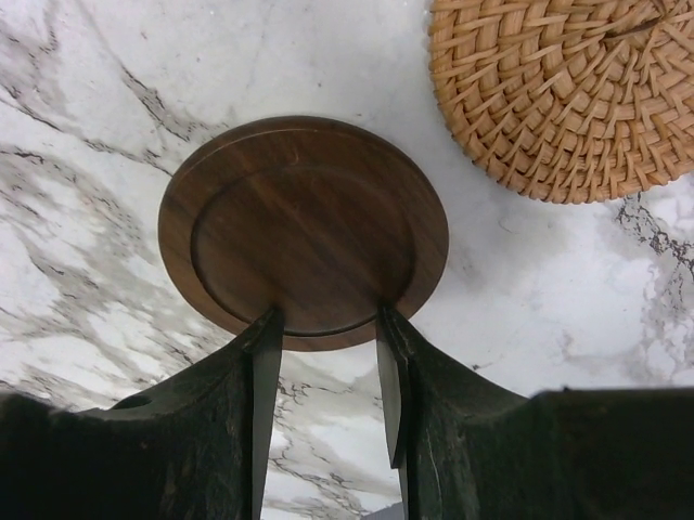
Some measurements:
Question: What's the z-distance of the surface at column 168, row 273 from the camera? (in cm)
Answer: 14 cm

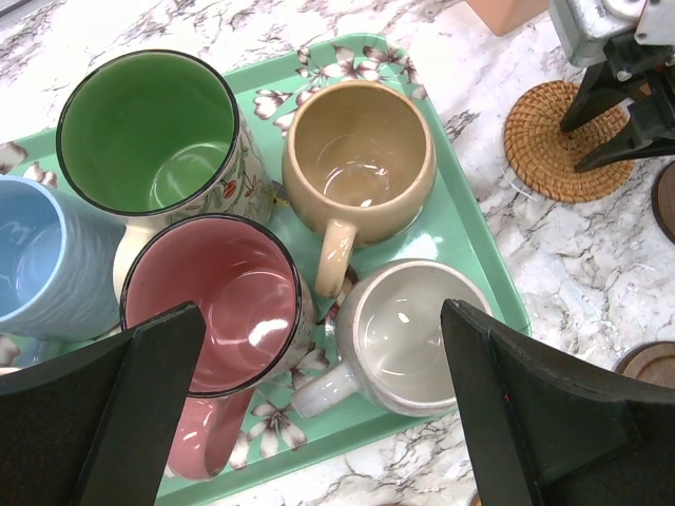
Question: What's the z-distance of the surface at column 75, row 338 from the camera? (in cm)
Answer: 29 cm

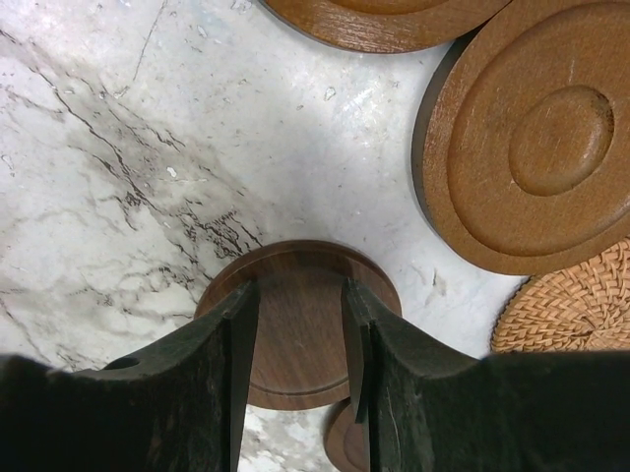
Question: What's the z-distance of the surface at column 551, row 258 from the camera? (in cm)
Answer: 16 cm

